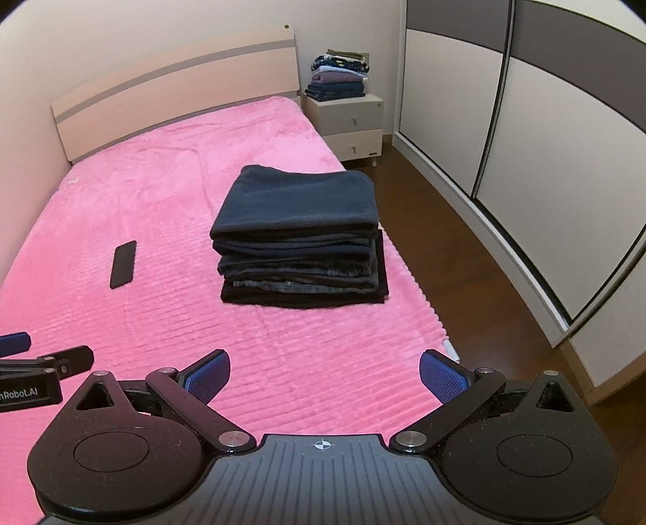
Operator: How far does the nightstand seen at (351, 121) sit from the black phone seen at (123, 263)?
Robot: 147.8 centimetres.
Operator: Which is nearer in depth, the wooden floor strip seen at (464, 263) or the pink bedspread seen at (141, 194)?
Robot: The pink bedspread.
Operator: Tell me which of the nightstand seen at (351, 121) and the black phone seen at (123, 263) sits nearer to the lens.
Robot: The black phone.
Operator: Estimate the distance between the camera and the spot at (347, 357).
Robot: 52.8 centimetres.
